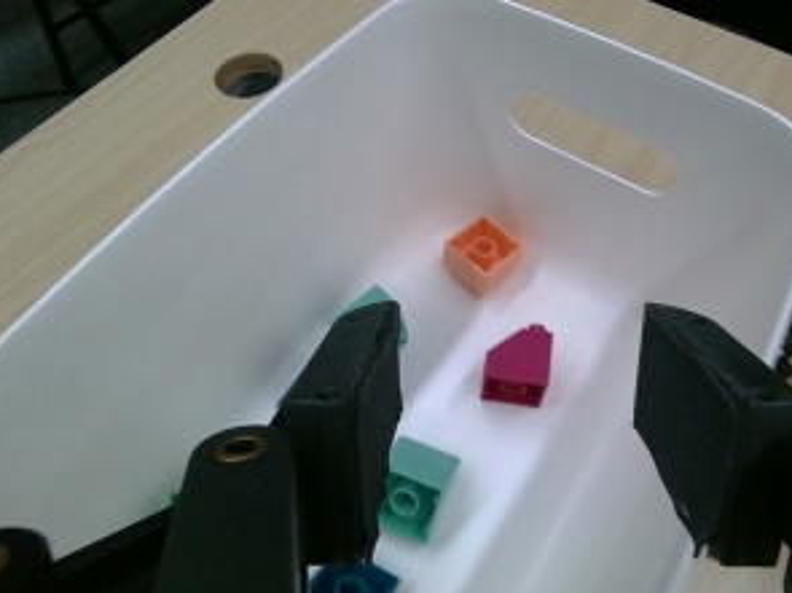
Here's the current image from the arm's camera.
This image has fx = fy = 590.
With respect to the orange block @ (x=481, y=250), does the magenta block @ (x=516, y=360) appear down or up in the frame?

Down.

Left or right: in which direction does the magenta block @ (x=516, y=360) need to move to be horizontally centred, with the camera kept still?

Left.

Is the magenta block @ (x=516, y=360) over 20 mm across?

Yes.

